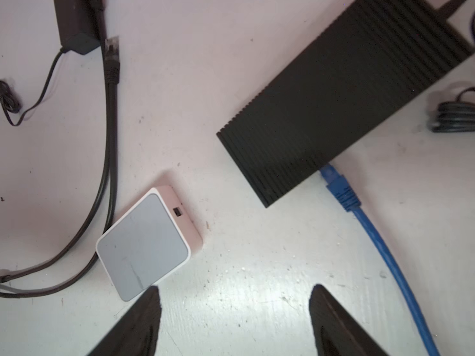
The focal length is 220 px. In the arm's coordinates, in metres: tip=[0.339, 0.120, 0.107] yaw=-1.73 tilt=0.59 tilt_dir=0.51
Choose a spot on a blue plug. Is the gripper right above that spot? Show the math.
Blue plug: pixel (337, 185)
Spot straight below the gripper: (271, 236)
Offset right in the image ≈ 0.048 m
Offset up in the image ≈ 0.042 m
Image right, in the arm's axes = (cos(yaw), sin(yaw)) = (cos(-1.73), sin(-1.73)) = (-0.159, -0.987)
Image up, in the arm's axes = (-sin(yaw), cos(yaw)) = (0.987, -0.159)
Move = offset right × image right + offset up × image up = 0.048 × (-0.159, -0.987) + 0.042 × (0.987, -0.159) = (0.034, -0.054) m
Target = tip + move = (0.339, 0.120) + (0.034, -0.054) = (0.373, 0.066) m
Length of the move = √(0.034² + (-0.054)²) = 0.064 m
Lined up (within 0.02 m)? 0.064 ≥ 0.02, so no
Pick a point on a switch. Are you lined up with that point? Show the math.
Switch: pixel (346, 92)
Spot straight below the gripper: (271, 236)
Offset right in the image ≈ 0.051 m
Offset up in the image ≈ 0.097 m
Image right, in the arm's axes = (cos(yaw), sin(yaw)) = (cos(-1.73), sin(-1.73)) = (-0.159, -0.987)
Image up, in the arm's axes = (-sin(yaw), cos(yaw)) = (0.987, -0.159)
Move = offset right × image right + offset up × image up = 0.051 × (-0.159, -0.987) + 0.097 × (0.987, -0.159) = (0.088, -0.066) m
Target = tip + move = (0.339, 0.120) + (0.088, -0.066) = (0.427, 0.054) m
Length of the move = √(0.088² + (-0.066)²) = 0.110 m
Lined up (within 0.02 m)? 0.110 ≥ 0.02, so no
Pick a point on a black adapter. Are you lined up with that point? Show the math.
Black adapter: pixel (72, 18)
Spot straight below the gripper: (271, 236)
Offset right in the image ≈ -0.198 m
Offset up in the image ≈ 0.197 m
Image right, in the arm's axes = (cos(yaw), sin(yaw)) = (cos(-1.73), sin(-1.73)) = (-0.159, -0.987)
Image up, in the arm's axes = (-sin(yaw), cos(yaw)) = (0.987, -0.159)
Move = offset right × image right + offset up × image up = -0.198 × (-0.159, -0.987) + 0.197 × (0.987, -0.159) = (0.226, 0.164) m
Target = tip + move = (0.339, 0.120) + (0.226, 0.164) = (0.565, 0.284) m
Length of the move = √(0.226² + 0.164²) = 0.279 m
Lined up (within 0.02 m)? 0.279 ≥ 0.02, so no
